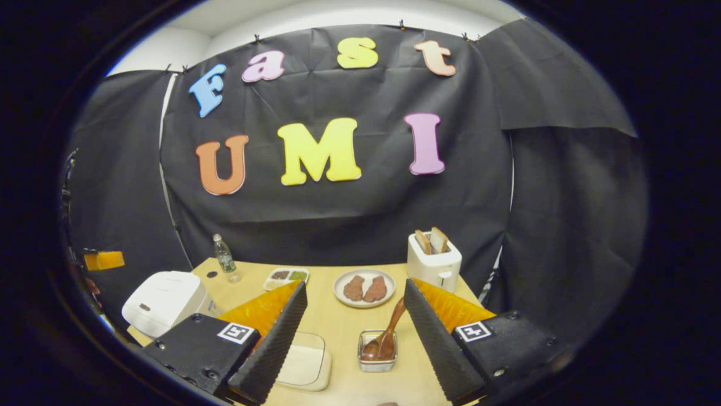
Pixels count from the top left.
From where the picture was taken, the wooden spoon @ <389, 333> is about 0.31 m away.
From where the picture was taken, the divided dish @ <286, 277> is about 0.66 m away.
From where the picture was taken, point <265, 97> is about 0.74 m away.
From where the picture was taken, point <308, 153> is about 0.81 m away.
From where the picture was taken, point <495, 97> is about 0.75 m away.
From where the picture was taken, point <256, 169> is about 0.79 m away.
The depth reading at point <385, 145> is 0.82 m.
